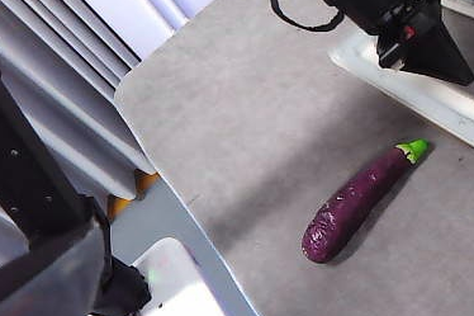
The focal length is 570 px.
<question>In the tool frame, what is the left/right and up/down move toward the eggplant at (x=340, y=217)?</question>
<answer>right by 3 cm, down by 21 cm</answer>
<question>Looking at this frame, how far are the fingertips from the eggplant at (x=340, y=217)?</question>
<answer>approx. 43 cm</answer>
